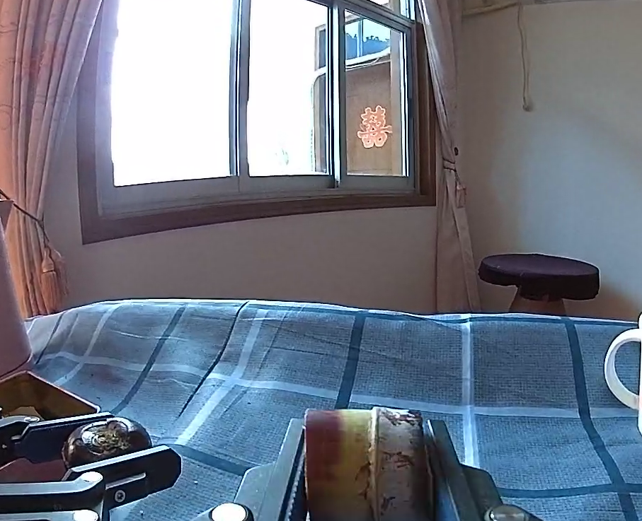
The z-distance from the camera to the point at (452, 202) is 231.9 centimeters.
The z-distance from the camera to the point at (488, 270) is 194.4 centimeters.
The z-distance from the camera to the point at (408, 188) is 227.7 centimeters.
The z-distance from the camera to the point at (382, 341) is 39.3 centimeters.
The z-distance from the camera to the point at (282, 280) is 167.8 centimeters.
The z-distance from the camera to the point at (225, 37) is 148.2 centimeters.
